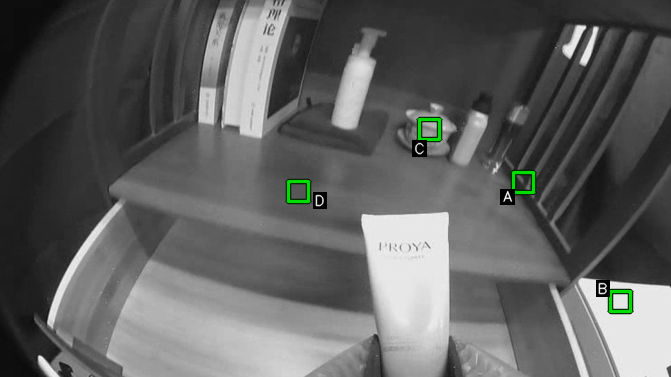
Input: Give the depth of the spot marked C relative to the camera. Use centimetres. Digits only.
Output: 40.3
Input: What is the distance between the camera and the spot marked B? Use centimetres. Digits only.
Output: 33.0
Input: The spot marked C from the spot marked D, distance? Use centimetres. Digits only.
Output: 21.7
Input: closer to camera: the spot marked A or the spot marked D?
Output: spot marked D
